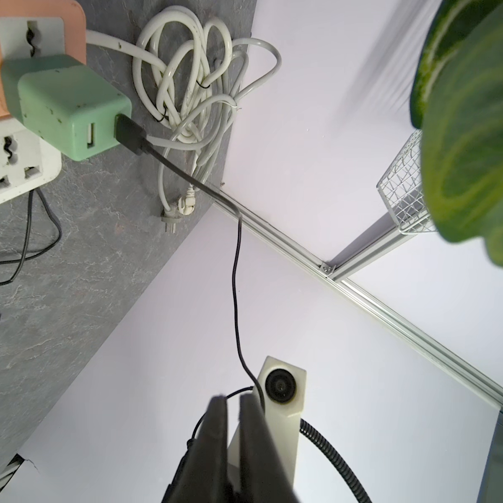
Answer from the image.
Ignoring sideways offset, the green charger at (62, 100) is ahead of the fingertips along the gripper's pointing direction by 3.2 in.
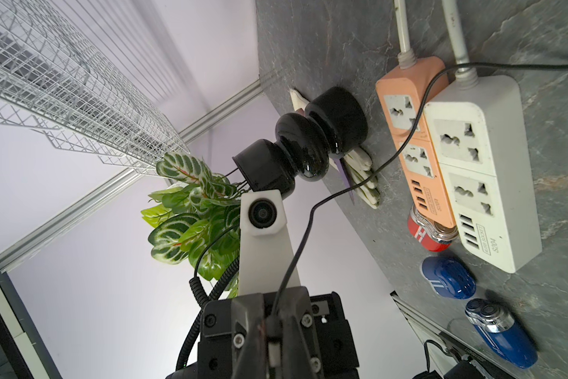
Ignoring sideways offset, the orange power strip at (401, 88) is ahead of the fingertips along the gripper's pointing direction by 6.7 in.
